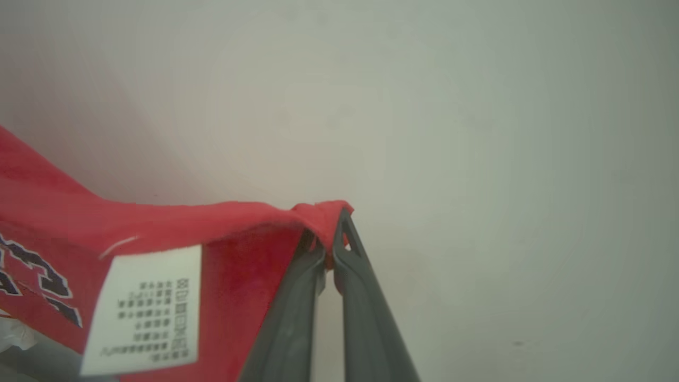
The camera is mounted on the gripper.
1. Camera distance of point (429,77)?
265 millimetres
